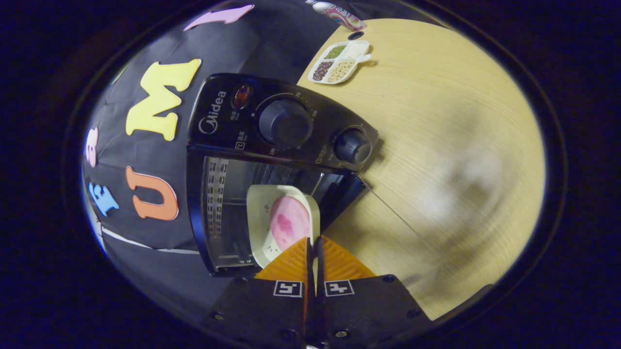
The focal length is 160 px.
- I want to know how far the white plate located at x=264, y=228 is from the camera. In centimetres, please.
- 23.0 cm
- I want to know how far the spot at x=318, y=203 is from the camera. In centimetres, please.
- 21.5 cm
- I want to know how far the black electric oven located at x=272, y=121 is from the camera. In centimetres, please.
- 8.4 cm
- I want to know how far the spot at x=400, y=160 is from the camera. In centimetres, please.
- 17.1 cm
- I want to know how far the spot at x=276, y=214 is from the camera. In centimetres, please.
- 20.4 cm
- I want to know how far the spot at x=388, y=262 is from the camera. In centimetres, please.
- 16.0 cm
